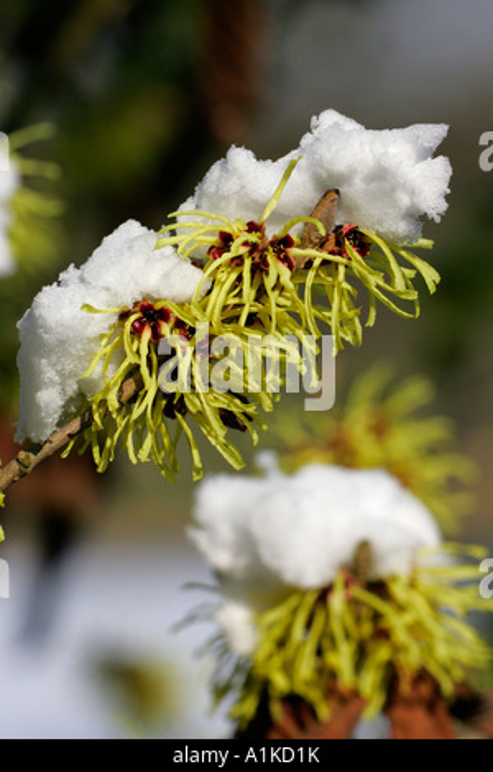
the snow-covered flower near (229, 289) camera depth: 21 cm
